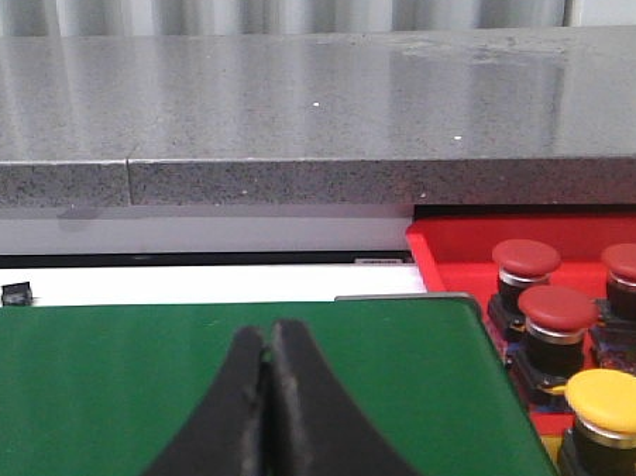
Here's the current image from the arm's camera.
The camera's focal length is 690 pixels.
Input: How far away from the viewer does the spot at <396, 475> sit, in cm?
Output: Depth: 7.4 centimetres.
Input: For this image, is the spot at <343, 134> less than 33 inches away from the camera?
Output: Yes
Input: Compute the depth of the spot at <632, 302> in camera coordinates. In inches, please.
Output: Its depth is about 16.7 inches.
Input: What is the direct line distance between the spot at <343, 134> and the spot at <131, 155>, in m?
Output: The distance is about 0.175 metres.
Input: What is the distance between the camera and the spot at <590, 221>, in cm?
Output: About 55.8 centimetres.
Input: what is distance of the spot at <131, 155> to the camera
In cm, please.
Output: The camera is 53.1 centimetres from the spot at <131, 155>.
